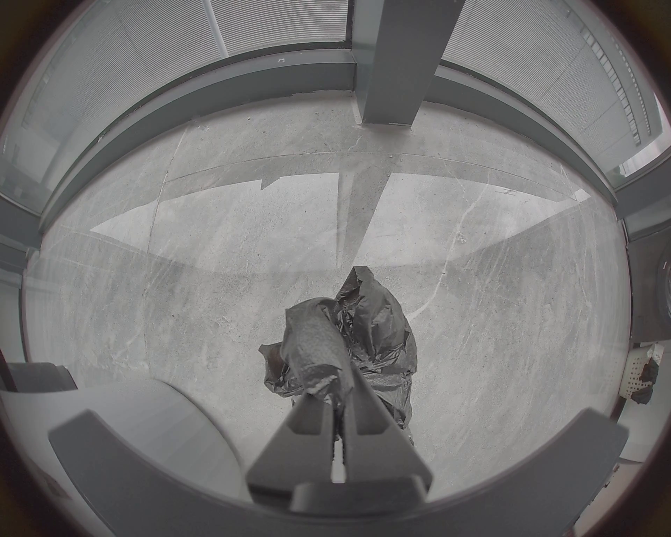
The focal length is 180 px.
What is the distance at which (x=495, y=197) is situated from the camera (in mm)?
201

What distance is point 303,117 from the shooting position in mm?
218

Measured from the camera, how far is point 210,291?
17.7cm

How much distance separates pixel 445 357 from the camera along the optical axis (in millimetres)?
166

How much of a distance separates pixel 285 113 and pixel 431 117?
23.6cm

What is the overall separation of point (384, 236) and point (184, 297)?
241 mm

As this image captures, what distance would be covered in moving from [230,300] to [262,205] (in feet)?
0.37

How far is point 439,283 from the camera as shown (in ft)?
0.60

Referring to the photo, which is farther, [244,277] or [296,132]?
[296,132]

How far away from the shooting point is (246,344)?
0.17 metres

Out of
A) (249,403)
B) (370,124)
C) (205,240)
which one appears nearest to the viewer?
(249,403)

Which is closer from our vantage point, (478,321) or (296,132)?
(478,321)

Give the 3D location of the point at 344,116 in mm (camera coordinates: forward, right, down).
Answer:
(221, 14, -229)

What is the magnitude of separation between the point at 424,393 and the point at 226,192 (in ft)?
1.07

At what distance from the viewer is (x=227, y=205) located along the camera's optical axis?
7.66 inches

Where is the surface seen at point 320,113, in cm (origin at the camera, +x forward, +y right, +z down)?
(22.0, -2.1, -23.5)

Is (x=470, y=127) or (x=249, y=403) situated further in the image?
(x=470, y=127)

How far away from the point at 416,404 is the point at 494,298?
0.511 feet

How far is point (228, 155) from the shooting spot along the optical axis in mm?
203

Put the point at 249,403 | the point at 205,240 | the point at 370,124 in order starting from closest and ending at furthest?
the point at 249,403, the point at 205,240, the point at 370,124

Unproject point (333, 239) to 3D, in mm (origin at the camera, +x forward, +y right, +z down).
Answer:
(190, -2, -32)

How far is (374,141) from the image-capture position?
0.703 feet

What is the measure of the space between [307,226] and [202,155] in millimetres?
204
